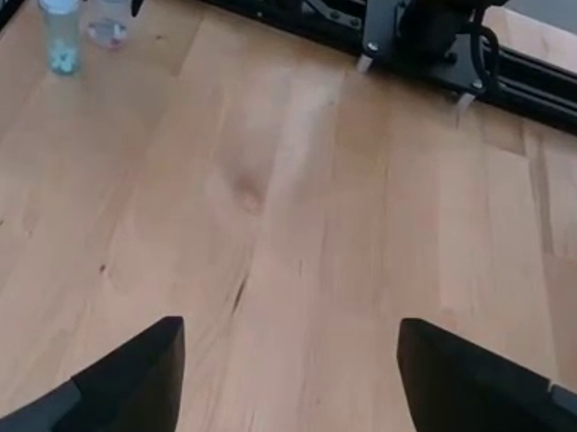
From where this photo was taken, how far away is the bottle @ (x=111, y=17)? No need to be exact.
About 16 inches

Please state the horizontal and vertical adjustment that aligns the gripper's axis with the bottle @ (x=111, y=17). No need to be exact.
5 inches left; 4 inches up

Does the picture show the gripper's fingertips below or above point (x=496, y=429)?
Above

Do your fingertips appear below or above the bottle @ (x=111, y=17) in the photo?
Below

